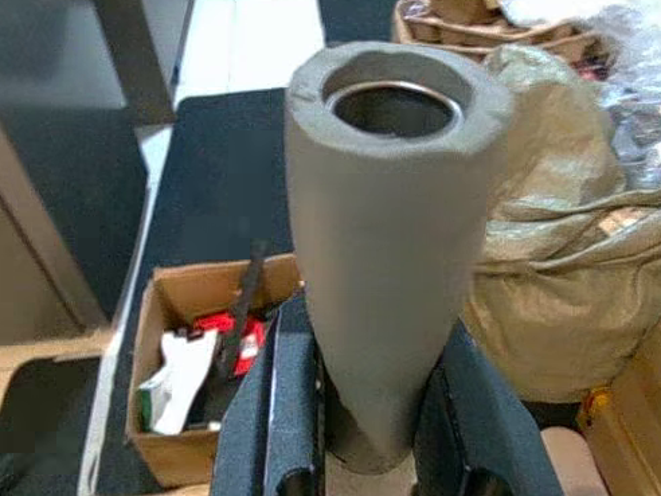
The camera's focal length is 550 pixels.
the point at [121, 406] distance to camera - 96.0 cm
the point at [607, 370]/the point at [465, 367] closer to camera - the point at [465, 367]
measured distance the point at [332, 367] to the point at [141, 492] - 91.4 cm
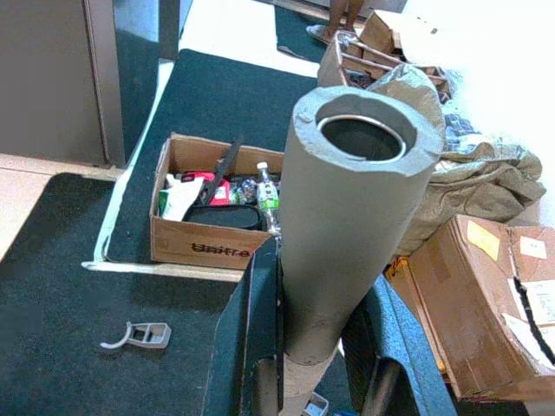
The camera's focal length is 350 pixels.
the point at [215, 220] distance to camera - 91.6 cm
the point at [326, 107]/the point at [74, 307] closer to camera - the point at [326, 107]
measured distance the point at [238, 157] to the point at [247, 287] - 96.7 cm
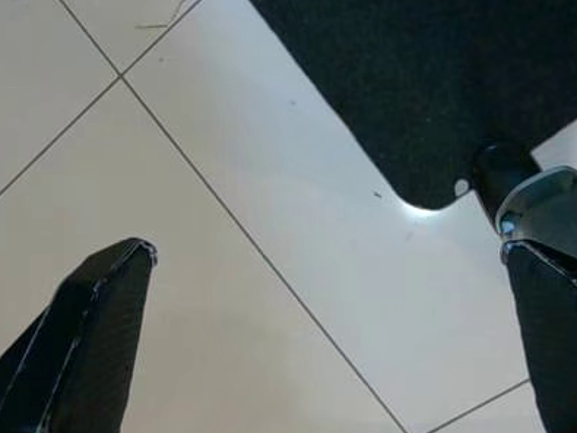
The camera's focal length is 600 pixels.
the point at [288, 110] distance to camera - 67.1 cm
the point at [15, 403]/the point at [164, 66] closer to camera - the point at [15, 403]
measured distance the point at [322, 119] to the point at [530, 5] - 24.2 cm
